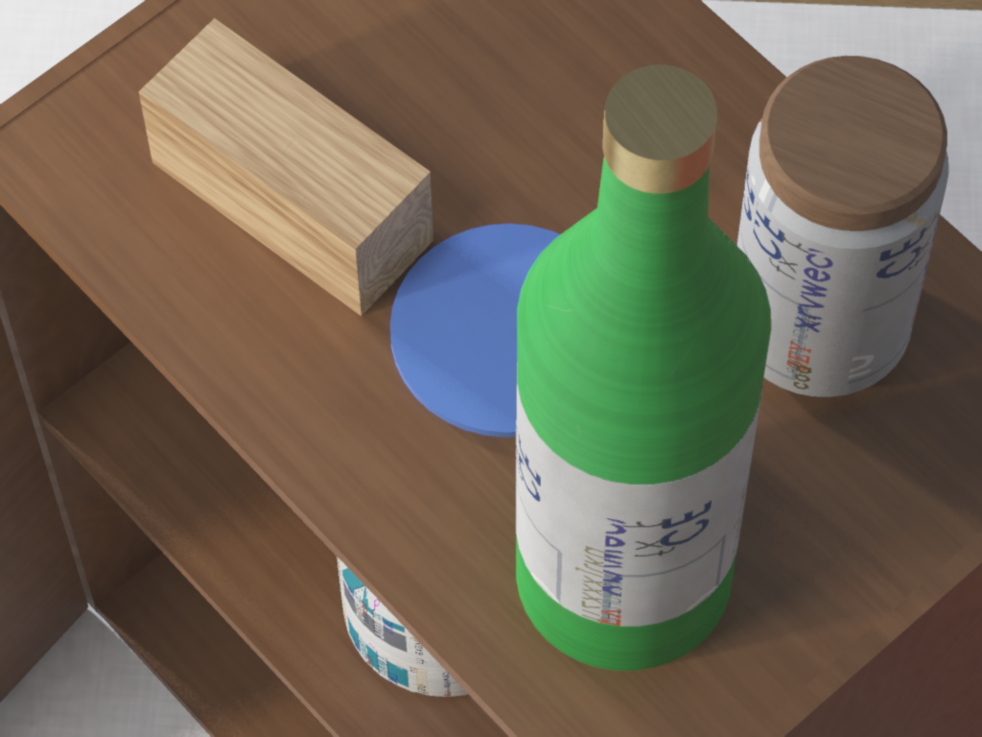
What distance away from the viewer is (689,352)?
89.9cm

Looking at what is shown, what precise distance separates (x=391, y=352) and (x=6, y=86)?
634 millimetres

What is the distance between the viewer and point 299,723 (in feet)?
5.02

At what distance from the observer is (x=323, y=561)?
133.4 centimetres

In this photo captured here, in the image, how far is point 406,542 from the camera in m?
1.10

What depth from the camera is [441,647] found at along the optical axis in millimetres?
1084

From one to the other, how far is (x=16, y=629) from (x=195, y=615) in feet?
0.32

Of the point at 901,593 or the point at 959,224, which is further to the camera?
the point at 959,224

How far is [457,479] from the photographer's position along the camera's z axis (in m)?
1.11

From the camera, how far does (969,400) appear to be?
3.699 ft

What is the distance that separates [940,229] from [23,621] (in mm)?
550

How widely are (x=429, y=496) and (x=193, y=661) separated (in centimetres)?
46.2

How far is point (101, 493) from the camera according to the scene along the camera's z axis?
57.95 inches

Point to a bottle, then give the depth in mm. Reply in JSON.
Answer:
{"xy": [638, 393], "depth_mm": 906}

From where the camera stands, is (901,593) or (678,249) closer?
(678,249)

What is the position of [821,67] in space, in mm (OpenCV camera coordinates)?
(109, -100, 1035)

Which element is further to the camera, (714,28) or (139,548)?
(139,548)

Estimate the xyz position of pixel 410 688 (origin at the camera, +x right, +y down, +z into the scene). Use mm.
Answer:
(-33, 133, 1297)
